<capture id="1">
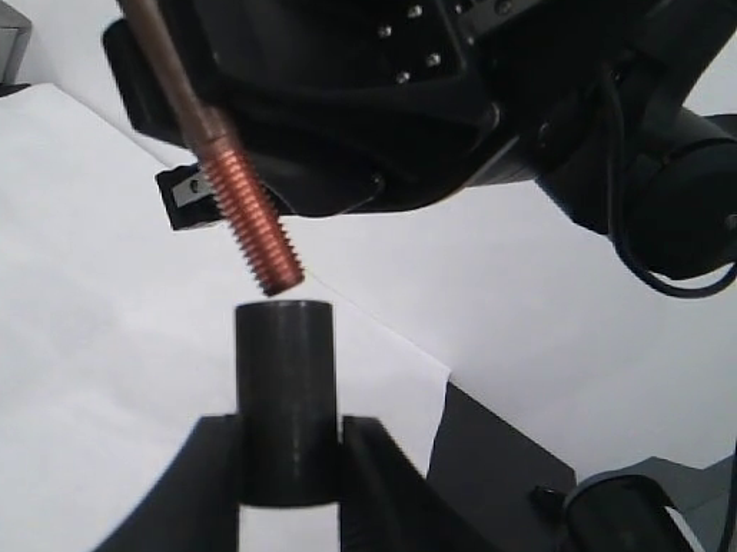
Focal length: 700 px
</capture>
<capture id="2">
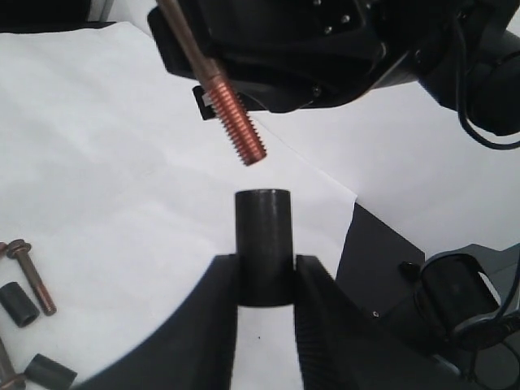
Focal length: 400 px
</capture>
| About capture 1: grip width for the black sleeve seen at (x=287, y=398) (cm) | 1.7 |
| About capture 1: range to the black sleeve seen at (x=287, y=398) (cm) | 11.8 |
